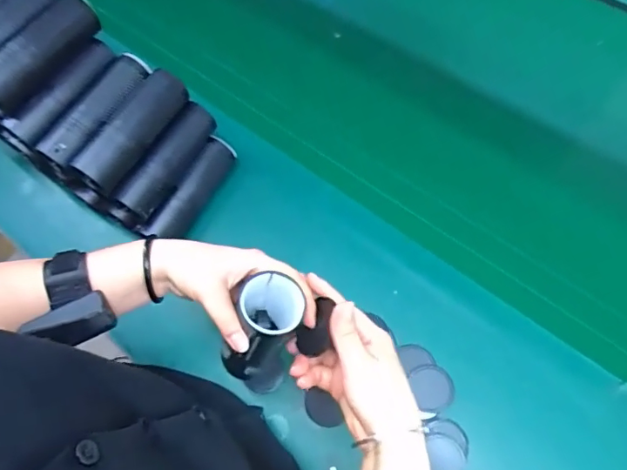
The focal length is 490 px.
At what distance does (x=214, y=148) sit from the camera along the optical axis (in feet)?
2.172

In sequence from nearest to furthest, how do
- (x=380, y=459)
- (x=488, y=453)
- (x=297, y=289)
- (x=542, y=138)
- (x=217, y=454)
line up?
(x=217, y=454) → (x=380, y=459) → (x=297, y=289) → (x=488, y=453) → (x=542, y=138)

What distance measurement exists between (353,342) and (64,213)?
0.523m

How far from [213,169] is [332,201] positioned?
0.551ft

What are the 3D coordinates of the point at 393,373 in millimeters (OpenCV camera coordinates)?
(59, 105, 379)

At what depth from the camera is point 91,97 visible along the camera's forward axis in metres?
0.574

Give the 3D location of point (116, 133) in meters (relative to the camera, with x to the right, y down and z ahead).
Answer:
(-0.229, -0.118, 0.555)

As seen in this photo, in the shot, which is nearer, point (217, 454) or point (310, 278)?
point (217, 454)

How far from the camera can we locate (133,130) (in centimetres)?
57.1

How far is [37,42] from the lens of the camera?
548mm

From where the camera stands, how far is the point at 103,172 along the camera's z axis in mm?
551

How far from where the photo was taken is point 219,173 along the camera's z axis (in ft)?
2.229

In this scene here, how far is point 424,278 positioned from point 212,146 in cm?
32.7

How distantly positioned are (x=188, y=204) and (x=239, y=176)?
87 millimetres

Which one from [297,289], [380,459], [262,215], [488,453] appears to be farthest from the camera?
[262,215]

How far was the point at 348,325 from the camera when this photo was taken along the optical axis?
0.376 meters

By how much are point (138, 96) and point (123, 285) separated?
27.9 centimetres

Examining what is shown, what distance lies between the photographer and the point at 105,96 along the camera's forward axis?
0.580 meters

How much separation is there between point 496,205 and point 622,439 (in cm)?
40.4

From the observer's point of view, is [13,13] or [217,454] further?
[13,13]

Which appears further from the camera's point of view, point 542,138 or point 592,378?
point 542,138

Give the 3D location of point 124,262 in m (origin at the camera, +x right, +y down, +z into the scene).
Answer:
(-0.164, 0.024, 0.414)

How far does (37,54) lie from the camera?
1.814 feet
